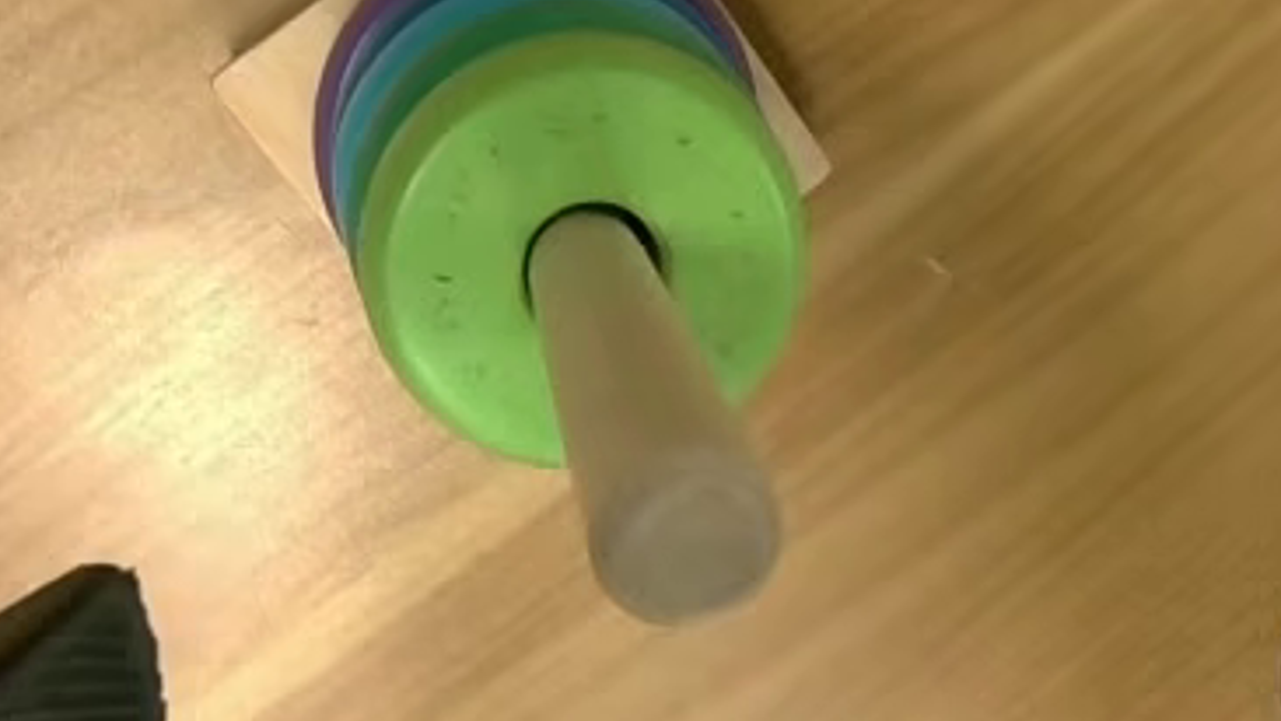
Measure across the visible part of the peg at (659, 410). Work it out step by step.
Physical size ≈ 1.3 cm
Edges: (562, 435), (722, 395)
Size in the image = √((722 - 562)² + (435 - 395)²) = 165 px
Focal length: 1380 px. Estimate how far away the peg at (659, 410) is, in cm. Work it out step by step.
Depth = focal length × physical size / size in the image = 1380 × 1.3 / 165 = 10.9 cm
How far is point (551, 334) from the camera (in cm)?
13.3
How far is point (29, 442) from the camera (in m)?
0.268
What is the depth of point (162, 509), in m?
0.276
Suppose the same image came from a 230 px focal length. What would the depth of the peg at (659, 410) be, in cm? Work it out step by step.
Depth = focal length × physical size / size in the image = 230 × 1.3 / 165 = 1.8 cm
